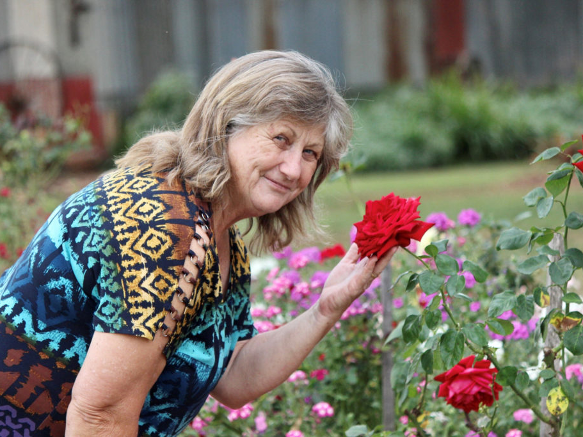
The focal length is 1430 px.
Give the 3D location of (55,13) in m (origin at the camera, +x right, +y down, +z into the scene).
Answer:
(-3.76, -3.28, 22.88)

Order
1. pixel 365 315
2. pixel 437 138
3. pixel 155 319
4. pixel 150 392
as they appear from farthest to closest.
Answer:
pixel 437 138
pixel 365 315
pixel 150 392
pixel 155 319

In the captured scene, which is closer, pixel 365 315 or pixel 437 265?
pixel 437 265

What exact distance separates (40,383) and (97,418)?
32 centimetres

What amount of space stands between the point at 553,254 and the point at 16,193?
5.79m

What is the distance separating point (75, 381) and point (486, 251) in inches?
103

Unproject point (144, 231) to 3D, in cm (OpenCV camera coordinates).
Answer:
(-29, 3, 282)

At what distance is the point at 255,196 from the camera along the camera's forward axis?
11.1 feet

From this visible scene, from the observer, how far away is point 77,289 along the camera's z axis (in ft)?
9.93

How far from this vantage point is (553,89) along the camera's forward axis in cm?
2620

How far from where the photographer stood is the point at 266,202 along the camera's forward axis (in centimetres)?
338

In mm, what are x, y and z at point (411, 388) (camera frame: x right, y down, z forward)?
(319, 452, 3823)

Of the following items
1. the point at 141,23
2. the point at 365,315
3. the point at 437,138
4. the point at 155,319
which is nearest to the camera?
the point at 155,319

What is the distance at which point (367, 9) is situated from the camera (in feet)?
89.3

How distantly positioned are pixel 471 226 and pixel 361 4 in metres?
22.2

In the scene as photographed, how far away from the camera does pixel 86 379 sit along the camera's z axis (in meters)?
2.82

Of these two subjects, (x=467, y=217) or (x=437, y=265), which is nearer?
(x=437, y=265)

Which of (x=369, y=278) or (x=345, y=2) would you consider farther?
(x=345, y=2)

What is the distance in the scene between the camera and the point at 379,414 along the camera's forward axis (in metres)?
4.99

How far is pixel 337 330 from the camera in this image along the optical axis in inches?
196

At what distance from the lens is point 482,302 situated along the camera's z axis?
4.90m

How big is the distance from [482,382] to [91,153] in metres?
20.0

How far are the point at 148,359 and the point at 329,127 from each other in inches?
32.6
